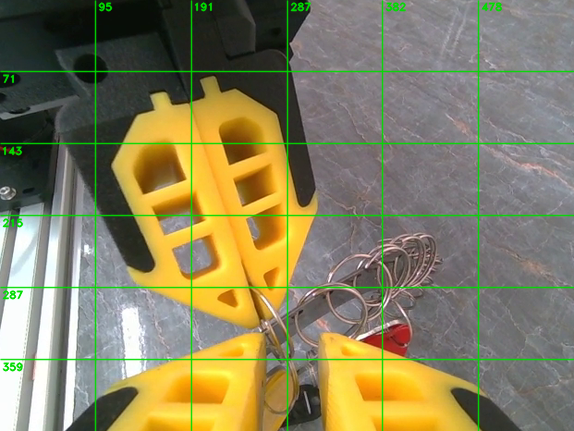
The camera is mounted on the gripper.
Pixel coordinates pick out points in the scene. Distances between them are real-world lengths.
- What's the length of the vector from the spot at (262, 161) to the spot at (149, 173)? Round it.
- 0.03 m
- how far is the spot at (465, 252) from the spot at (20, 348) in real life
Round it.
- 0.36 m
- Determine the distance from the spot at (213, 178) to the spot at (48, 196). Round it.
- 0.34 m
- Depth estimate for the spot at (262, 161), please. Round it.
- 0.09 m
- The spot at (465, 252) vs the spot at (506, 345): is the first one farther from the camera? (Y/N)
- Y
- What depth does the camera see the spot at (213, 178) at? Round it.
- 0.09 m
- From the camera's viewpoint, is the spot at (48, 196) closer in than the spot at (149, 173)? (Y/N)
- N
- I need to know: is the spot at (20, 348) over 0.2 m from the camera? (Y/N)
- Y
